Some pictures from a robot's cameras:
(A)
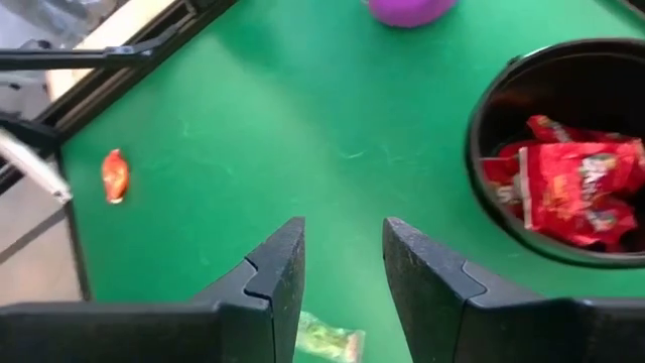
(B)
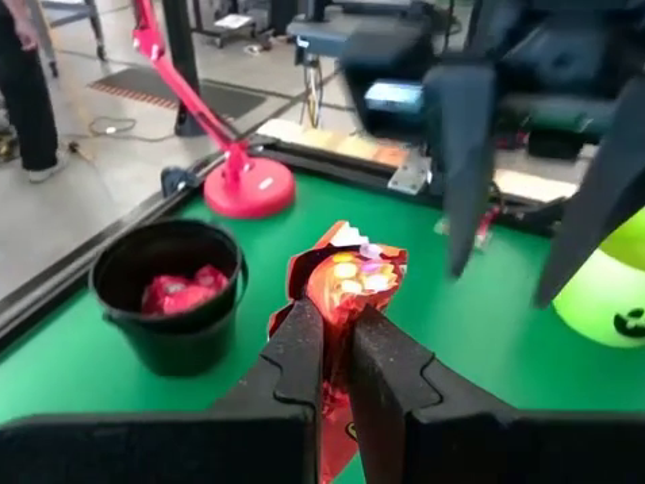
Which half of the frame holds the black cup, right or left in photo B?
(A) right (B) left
(B)
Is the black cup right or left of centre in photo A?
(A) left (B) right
(B)
